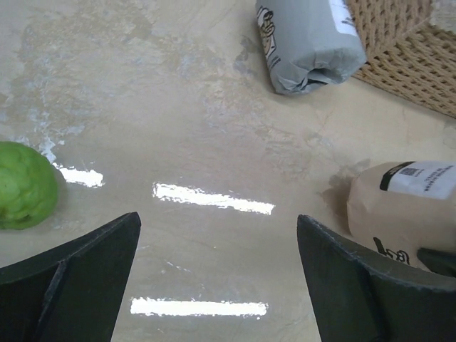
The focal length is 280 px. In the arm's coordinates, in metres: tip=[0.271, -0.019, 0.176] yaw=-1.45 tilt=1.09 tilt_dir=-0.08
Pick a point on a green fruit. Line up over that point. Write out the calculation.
Green fruit: pixel (29, 188)
Where the gripper would land: (168, 225)
Error right in the picture ≈ -0.113 m
Error up in the picture ≈ 0.024 m
Picture right, in the arm's axes = (cos(yaw), sin(yaw)) = (cos(-1.45), sin(-1.45)) = (0.121, -0.993)
Picture up, in the arm's axes = (-sin(yaw), cos(yaw)) = (0.993, 0.121)
Move = error right · picture right + error up · picture up = -0.113 · (0.121, -0.993) + 0.024 · (0.993, 0.121) = (0.010, 0.115) m
New position = tip + move = (0.271, -0.019) + (0.010, 0.115) = (0.281, 0.096) m
Distance to move = √(0.010² + 0.115²) = 0.115 m
Lined up already (within 0.02 m)? 0.115 ≥ 0.02, so no
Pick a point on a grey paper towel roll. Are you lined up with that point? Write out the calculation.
Grey paper towel roll: pixel (312, 45)
Where the gripper would land: (168, 225)
Error right in the picture ≈ 0.130 m
Error up in the picture ≈ 0.191 m
Picture right, in the arm's axes = (cos(yaw), sin(yaw)) = (cos(-1.45), sin(-1.45)) = (0.121, -0.993)
Picture up, in the arm's axes = (-sin(yaw), cos(yaw)) = (0.993, 0.121)
Move = error right · picture right + error up · picture up = 0.130 · (0.121, -0.993) + 0.191 · (0.993, 0.121) = (0.205, -0.106) m
New position = tip + move = (0.271, -0.019) + (0.205, -0.106) = (0.476, -0.125) m
Distance to move = √(0.205² + (-0.106)²) = 0.231 m
Lined up (within 0.02 m)? 0.231 ≥ 0.02, so no
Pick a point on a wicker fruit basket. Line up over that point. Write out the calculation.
Wicker fruit basket: pixel (410, 64)
Where the gripper would land: (168, 225)
Error right in the picture ≈ 0.322 m
Error up in the picture ≈ 0.231 m
Picture right, in the arm's axes = (cos(yaw), sin(yaw)) = (cos(-1.45), sin(-1.45)) = (0.121, -0.993)
Picture up, in the arm's axes = (-sin(yaw), cos(yaw)) = (0.993, 0.121)
Move = error right · picture right + error up · picture up = 0.322 · (0.121, -0.993) + 0.231 · (0.993, 0.121) = (0.268, -0.292) m
New position = tip + move = (0.271, -0.019) + (0.268, -0.292) = (0.539, -0.311) m
Distance to move = √(0.268² + (-0.292)²) = 0.396 m
Lined up already (within 0.02 m)? 0.396 ≥ 0.02, so no
